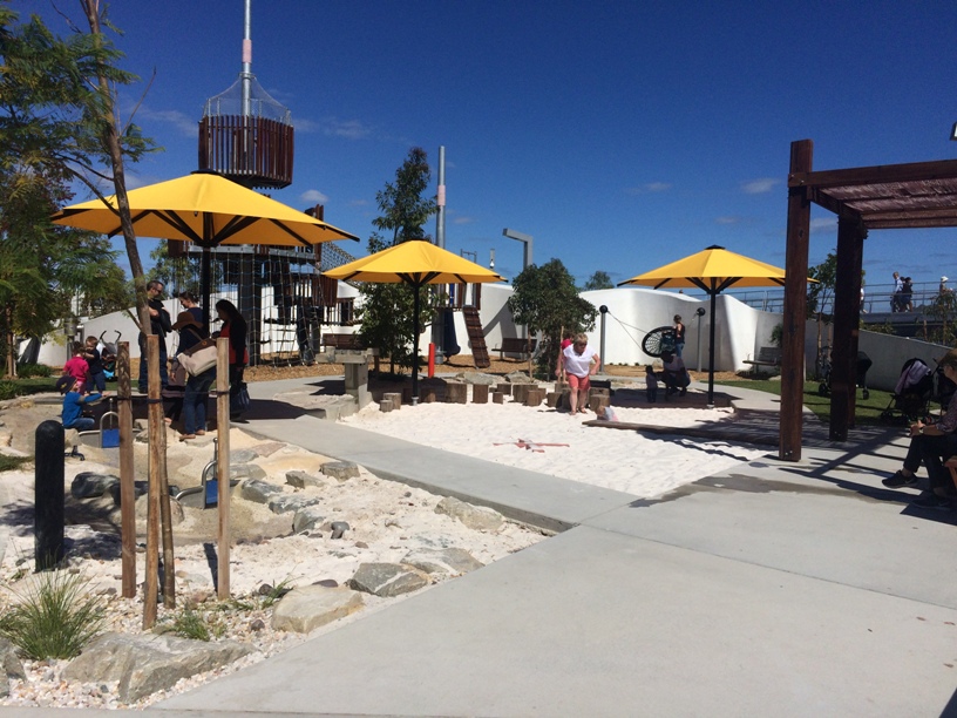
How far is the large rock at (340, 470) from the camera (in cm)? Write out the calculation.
Endpoints: (320, 470), (359, 470)
True size ≈ 37.8 cm
Apparent size = 359 - 320 = 39 px
Focal length ≈ 740 px
Depth = focal length · true size / apparent size = 740 · 37.8 / 39 = 717.2 cm
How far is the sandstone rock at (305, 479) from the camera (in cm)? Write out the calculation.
Endpoints: (286, 480), (324, 481)
True size ≈ 35.2 cm
Apparent size = √((324 - 286)² + (481 - 480)²) = 38 px
Depth = focal length · true size / apparent size = 740 · 35.2 / 38 = 685.5 cm
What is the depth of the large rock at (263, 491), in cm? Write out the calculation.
Endpoints: (242, 482), (281, 492)
True size ≈ 35.1 cm
Apparent size = √((281 - 242)² + (492 - 482)²) = 40 px
Depth = focal length · true size / apparent size = 740 · 35.1 / 40 = 649.4 cm
